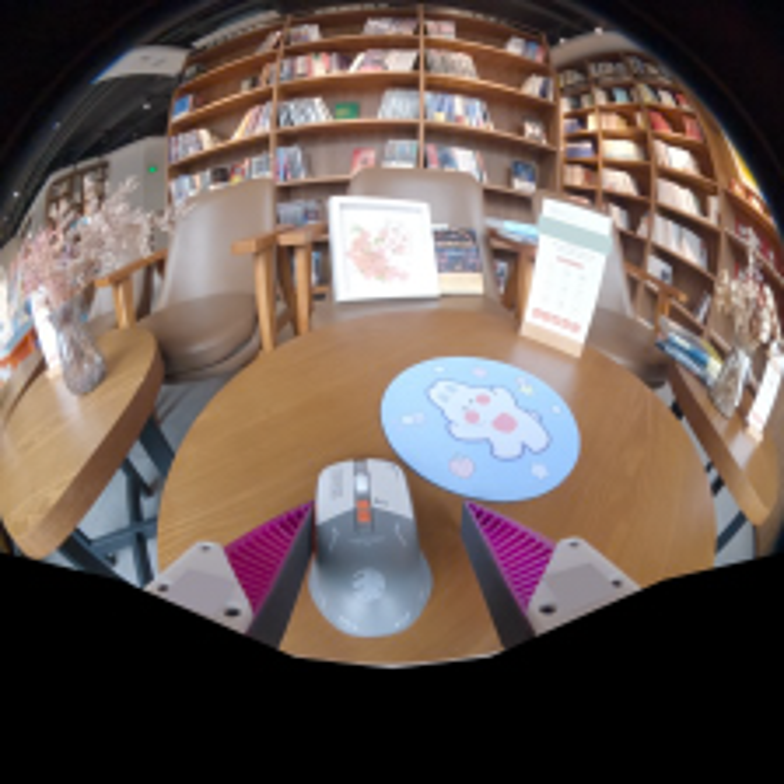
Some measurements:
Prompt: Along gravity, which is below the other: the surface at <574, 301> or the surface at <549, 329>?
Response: The surface at <549, 329>

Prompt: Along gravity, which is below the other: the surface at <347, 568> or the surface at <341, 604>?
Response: The surface at <341, 604>

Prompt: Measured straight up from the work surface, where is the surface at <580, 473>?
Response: 0.0 inches

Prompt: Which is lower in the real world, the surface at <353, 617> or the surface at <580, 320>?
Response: The surface at <353, 617>

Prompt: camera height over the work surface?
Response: 7.6 inches

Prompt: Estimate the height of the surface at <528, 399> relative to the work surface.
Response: 0.0 inches

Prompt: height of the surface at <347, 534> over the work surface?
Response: 2.5 inches

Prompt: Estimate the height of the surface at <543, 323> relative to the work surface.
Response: 1.1 inches

